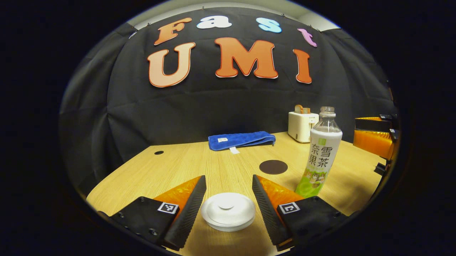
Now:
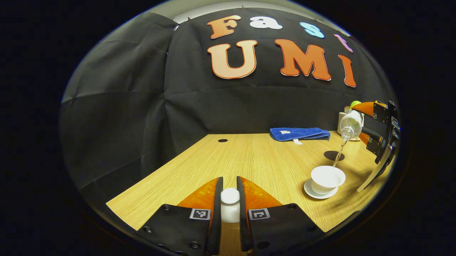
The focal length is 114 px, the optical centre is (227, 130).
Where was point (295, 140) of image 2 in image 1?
[232, 148]
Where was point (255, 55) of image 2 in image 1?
[190, 58]
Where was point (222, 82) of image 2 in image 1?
[158, 91]
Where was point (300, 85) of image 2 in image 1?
[239, 86]
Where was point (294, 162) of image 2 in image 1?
[217, 178]
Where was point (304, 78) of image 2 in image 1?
[244, 78]
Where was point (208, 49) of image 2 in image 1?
[148, 57]
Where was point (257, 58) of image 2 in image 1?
[192, 62]
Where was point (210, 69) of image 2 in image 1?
[147, 78]
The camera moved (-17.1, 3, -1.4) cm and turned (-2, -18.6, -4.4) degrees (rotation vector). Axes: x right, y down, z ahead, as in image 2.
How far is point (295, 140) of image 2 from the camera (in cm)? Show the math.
Same point in image 1: (232, 148)
Lens distortion: too large to triangulate
Depth by eye ≈ 53.1 cm
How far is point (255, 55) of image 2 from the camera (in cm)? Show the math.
Same point in image 1: (190, 58)
Lens distortion: too large to triangulate
Depth by eye ≈ 52.8 cm
